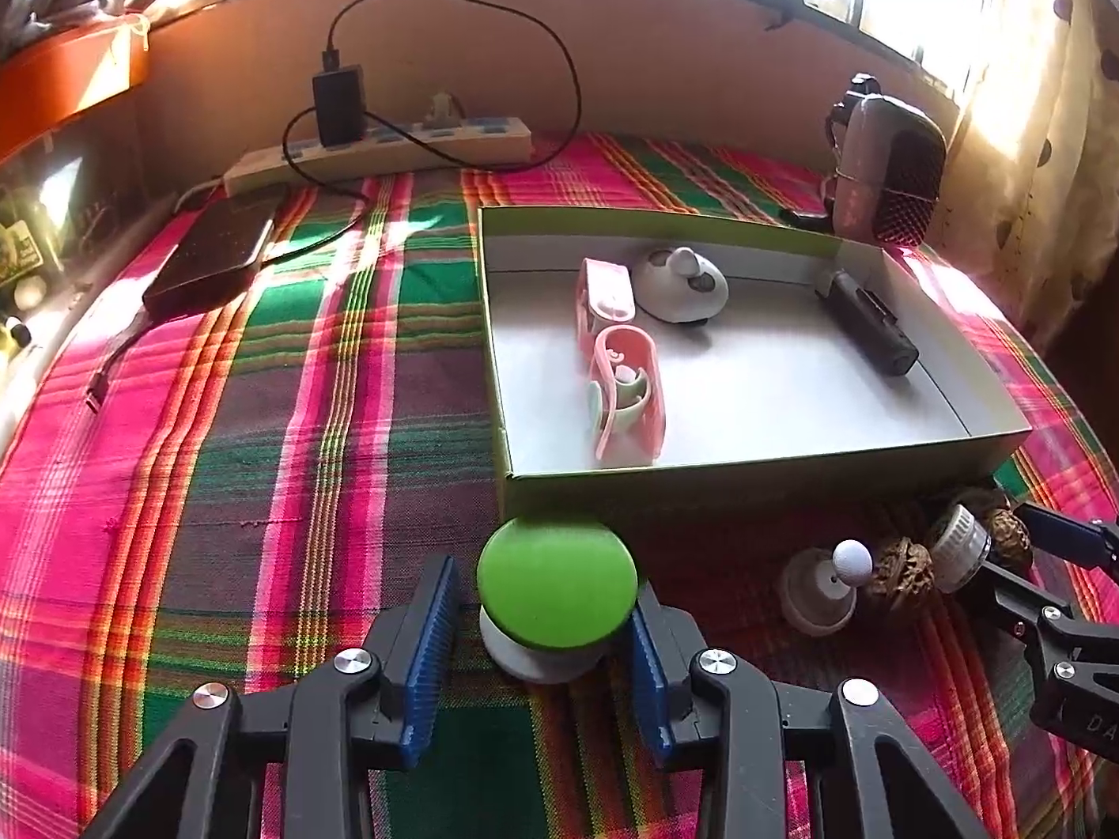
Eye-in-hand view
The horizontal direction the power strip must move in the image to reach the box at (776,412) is right.
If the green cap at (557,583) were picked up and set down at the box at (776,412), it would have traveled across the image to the right.
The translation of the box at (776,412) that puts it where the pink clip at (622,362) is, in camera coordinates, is 6.4 cm left, 1.5 cm up and 1.0 cm back.
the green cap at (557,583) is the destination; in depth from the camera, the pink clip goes closer
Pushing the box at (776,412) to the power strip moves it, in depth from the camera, farther
